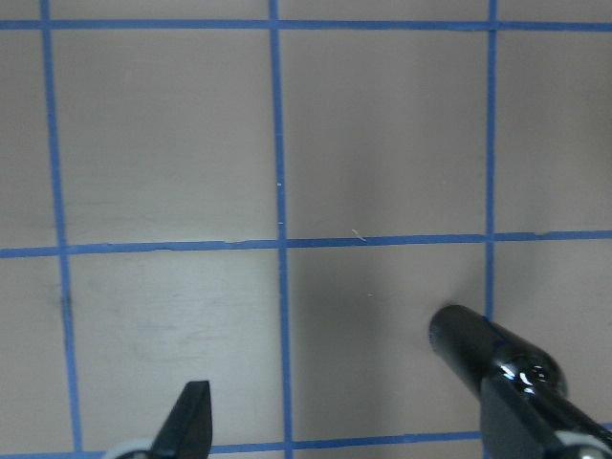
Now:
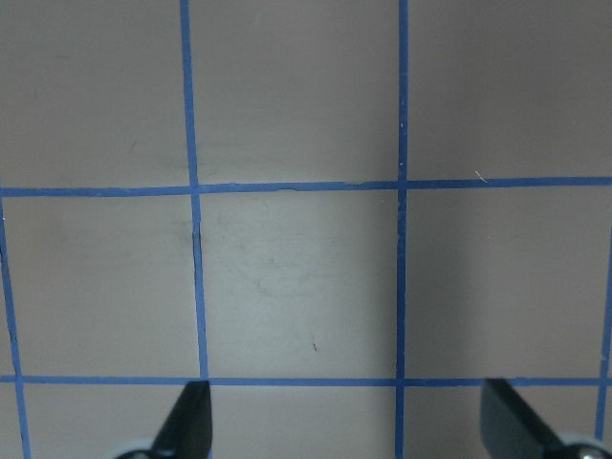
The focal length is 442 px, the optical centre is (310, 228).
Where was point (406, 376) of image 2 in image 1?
[295, 439]
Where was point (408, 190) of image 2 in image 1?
[288, 249]
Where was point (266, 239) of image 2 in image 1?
[142, 302]
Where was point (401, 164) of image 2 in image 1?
[280, 223]
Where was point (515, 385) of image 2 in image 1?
[402, 442]
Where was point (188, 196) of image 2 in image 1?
[56, 257]
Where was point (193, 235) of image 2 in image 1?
[62, 299]
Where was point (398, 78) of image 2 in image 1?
[274, 138]
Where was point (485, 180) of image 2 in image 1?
[363, 238]
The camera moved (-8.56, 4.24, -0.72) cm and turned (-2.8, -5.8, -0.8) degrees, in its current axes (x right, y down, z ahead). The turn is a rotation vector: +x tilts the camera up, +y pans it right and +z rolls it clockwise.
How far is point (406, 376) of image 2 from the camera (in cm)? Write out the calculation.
In image 1: (295, 439)
Lens distortion: small
With the camera's turn undone = (295, 439) rotated by (2.8, 5.8, 0.8) degrees = (337, 413)
Shift in x = 337 − 406 = -69 px
Pixels from centre = 337 − 310 = 27 px
Depth = (focal length × move right − pixels from centre × move ahead) ÷ shift = (442 × (-8.56) − 27 × (-0.72)) ÷ (-69) = (-3783.52 − (-19.44)) ÷ (-69) = -3764.08 ÷ (-69) = 54.6 cm
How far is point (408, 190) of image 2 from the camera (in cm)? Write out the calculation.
In image 1: (288, 249)
Lens distortion: small
With the camera's turn undone = (288, 249) rotated by (2.8, 5.8, 0.8) degrees = (333, 227)
Shift in x = 333 − 408 = -75 px
Pixels from centre = 333 − 310 = 23 px
Depth = (focal length × move right − pixels from centre × move ahead) ÷ shift = (442 × (-8.56) − 23 × (-0.72)) ÷ (-75) = (-3783.52 − (-16.56)) ÷ (-75) = -3766.96 ÷ (-75) = 50.2 cm
